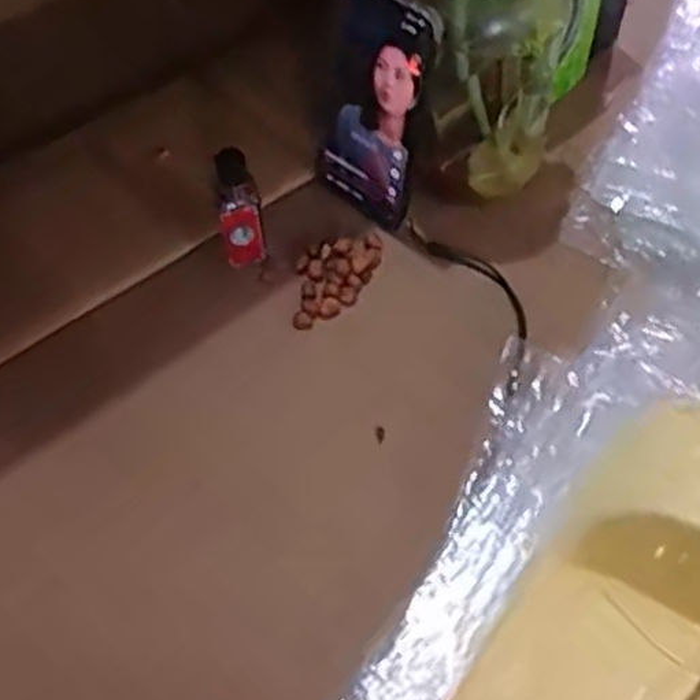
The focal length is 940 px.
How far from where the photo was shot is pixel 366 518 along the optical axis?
63.1cm

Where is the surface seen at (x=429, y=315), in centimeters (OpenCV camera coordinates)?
(5.2, -2.2, 60.1)

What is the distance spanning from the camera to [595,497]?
456mm

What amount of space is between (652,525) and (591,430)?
0.083 meters

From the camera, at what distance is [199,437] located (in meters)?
0.590

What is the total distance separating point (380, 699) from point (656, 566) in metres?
0.144

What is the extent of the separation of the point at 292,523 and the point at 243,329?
5.23 inches

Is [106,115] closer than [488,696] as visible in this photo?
No

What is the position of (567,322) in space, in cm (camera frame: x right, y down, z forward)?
(14.4, -1.8, 60.6)

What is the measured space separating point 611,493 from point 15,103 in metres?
0.663

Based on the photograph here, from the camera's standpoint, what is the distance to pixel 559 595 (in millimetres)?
442

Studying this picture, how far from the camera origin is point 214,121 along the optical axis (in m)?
0.679

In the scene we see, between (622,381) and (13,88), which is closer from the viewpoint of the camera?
(622,381)

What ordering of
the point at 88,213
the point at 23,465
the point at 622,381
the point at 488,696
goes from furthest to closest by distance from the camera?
1. the point at 88,213
2. the point at 23,465
3. the point at 622,381
4. the point at 488,696

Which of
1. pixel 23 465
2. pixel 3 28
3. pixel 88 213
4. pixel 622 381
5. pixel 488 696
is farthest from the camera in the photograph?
pixel 3 28

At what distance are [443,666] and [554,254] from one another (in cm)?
28.0

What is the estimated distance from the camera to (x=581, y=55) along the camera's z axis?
669 millimetres

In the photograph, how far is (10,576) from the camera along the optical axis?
0.571 meters

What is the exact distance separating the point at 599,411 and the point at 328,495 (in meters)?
0.202

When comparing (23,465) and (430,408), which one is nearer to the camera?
(23,465)

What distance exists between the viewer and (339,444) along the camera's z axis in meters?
0.619

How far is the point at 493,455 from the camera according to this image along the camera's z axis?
20.52 inches

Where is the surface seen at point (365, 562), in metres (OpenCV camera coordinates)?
(0.012, 0.139, 0.634)
